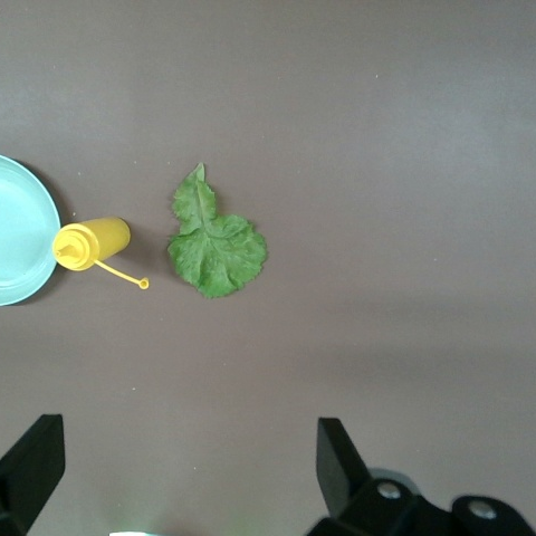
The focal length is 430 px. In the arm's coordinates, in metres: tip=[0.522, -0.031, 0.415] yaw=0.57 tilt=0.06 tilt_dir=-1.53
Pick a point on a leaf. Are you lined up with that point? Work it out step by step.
Leaf: pixel (218, 254)
Going straight down, the gripper lands at: (220, 263)
Offset right in the image ≈ -0.003 m
Offset up in the image ≈ 0.014 m
Image right, in the arm's axes = (cos(yaw), sin(yaw)) = (cos(0.57), sin(0.57)) = (0.842, 0.540)
Image up, in the arm's axes = (-sin(yaw), cos(yaw)) = (-0.540, 0.842)
Move = offset right * image right + offset up * image up = -0.003 * (0.842, 0.540) + 0.014 * (-0.540, 0.842) = (-0.010, 0.010) m
Target = tip + move = (0.522, -0.031) + (-0.010, 0.010) = (0.512, -0.021) m
Length of the move = sqrt((-0.010)^2 + 0.010^2) = 0.014 m
Lined up (within 0.02 m)? 0.014 < 0.02, so yes
